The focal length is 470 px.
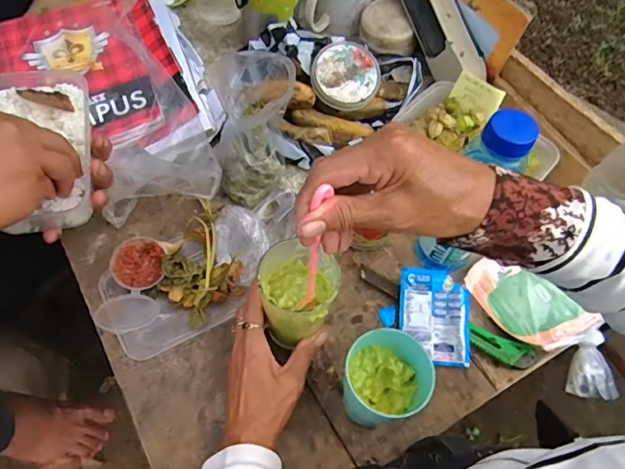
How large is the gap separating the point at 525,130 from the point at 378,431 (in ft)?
0.994

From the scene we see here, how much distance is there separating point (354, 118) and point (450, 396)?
1.149ft

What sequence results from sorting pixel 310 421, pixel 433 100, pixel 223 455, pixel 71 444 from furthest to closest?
pixel 71 444, pixel 433 100, pixel 310 421, pixel 223 455

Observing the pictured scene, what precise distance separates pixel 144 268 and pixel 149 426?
0.537ft

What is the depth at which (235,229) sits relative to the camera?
532 millimetres

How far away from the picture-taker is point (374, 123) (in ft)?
1.971

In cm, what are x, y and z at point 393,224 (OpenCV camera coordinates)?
(4.7, -0.6, 27.4)

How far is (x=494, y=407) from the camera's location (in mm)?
1294

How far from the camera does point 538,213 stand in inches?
10.90

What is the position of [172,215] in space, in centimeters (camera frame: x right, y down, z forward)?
(-17.3, -2.4, 58.3)

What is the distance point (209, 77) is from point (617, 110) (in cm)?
53.0

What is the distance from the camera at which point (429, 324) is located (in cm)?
50.4

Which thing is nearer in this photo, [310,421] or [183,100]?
[310,421]

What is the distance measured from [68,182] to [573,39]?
696mm

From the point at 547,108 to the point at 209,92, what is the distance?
0.436 meters

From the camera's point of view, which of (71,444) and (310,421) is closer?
(310,421)

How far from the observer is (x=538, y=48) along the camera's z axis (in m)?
0.669

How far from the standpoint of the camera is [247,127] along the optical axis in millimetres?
527

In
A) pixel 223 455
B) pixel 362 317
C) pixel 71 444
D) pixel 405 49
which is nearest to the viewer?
pixel 223 455

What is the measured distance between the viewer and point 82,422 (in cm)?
79.8

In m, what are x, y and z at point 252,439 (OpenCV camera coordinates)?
(-0.050, 0.172, 0.394)

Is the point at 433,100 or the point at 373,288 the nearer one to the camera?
the point at 373,288

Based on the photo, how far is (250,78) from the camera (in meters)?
0.535
